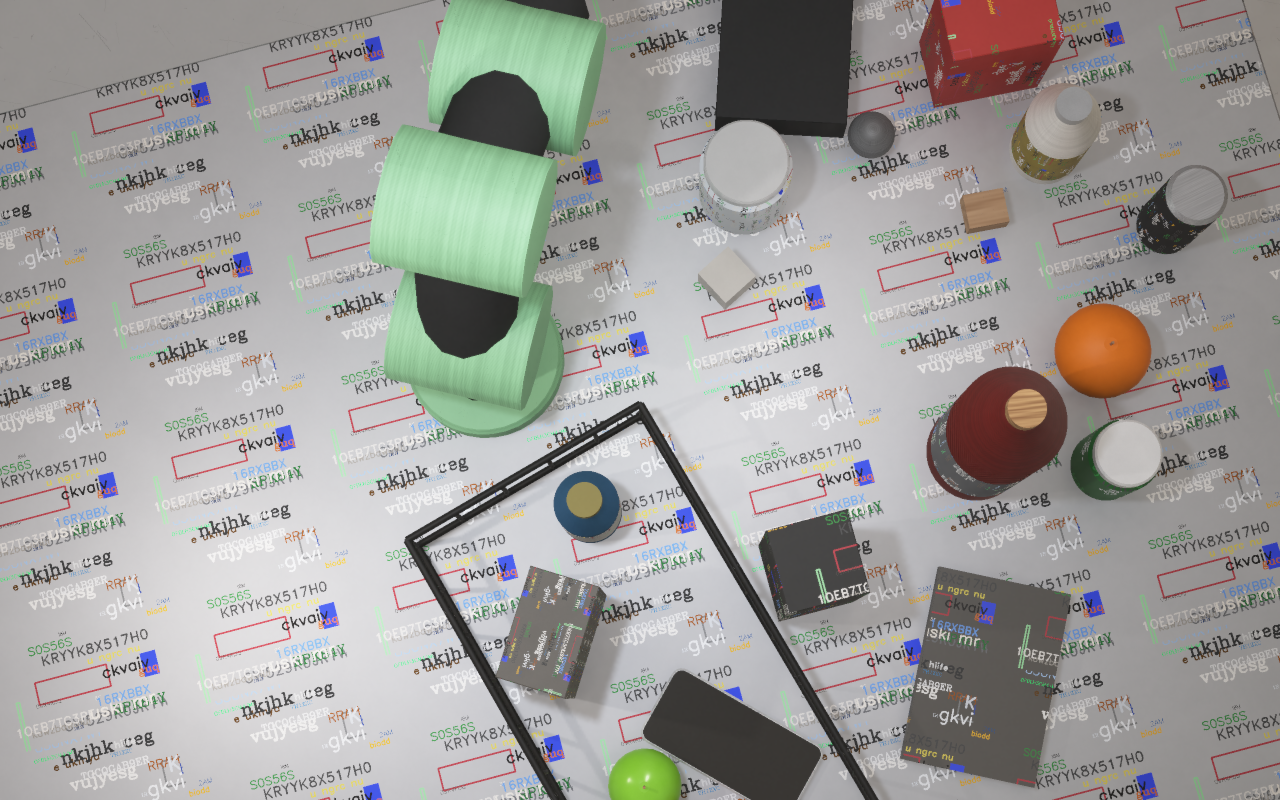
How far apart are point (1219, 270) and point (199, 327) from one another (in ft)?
3.055

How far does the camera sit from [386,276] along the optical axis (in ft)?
6.688

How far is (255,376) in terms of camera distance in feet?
6.657

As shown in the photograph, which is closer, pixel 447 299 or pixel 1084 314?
pixel 447 299

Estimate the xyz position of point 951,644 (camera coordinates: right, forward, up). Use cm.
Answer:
(27.6, 196.9, -21.6)

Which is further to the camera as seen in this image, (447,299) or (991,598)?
(991,598)

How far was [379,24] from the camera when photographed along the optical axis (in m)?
2.070

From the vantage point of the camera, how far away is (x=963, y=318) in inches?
79.62

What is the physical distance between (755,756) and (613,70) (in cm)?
63.9

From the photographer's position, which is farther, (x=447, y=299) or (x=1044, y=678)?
(x=1044, y=678)

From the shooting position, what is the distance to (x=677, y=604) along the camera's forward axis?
6.542ft

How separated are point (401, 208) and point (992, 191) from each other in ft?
2.061

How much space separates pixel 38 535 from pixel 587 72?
0.700 m

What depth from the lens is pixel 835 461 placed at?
6.587ft

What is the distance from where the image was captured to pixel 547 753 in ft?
6.493

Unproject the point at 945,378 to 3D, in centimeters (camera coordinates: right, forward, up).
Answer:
(27.7, 201.6, 1.9)

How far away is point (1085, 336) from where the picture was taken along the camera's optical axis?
1945 mm
